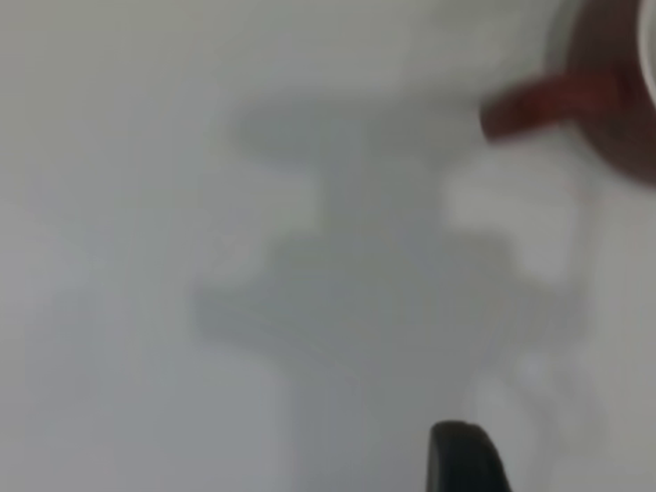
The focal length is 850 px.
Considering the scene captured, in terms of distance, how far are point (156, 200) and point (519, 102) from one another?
0.548ft

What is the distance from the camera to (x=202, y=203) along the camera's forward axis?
0.377 metres

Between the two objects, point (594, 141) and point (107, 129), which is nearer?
point (594, 141)

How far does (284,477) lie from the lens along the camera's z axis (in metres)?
0.381

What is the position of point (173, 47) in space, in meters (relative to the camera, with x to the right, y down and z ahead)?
(-0.067, -0.086, 0.374)

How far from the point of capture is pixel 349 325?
1.230 ft

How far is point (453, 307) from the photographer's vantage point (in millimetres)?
371

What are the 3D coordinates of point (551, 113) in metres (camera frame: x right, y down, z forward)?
(0.073, -0.043, 0.285)

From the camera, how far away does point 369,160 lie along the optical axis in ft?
1.216

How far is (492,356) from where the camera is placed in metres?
0.371

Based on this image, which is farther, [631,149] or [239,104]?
[239,104]

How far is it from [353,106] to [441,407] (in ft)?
0.450

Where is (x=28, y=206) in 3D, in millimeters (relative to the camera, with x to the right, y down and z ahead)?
(-135, -18, 383)

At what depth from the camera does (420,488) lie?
0.103 m

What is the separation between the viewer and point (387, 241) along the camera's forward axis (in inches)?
14.64

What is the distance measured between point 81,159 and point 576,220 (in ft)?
0.712

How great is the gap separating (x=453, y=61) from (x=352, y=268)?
97 mm

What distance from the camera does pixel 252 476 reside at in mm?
382

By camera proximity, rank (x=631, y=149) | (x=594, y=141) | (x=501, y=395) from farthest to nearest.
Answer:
(x=501, y=395)
(x=594, y=141)
(x=631, y=149)

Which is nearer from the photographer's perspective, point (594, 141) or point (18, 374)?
point (594, 141)

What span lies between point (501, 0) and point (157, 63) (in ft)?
0.486

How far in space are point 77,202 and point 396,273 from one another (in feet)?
0.480

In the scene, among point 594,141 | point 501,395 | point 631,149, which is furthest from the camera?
point 501,395
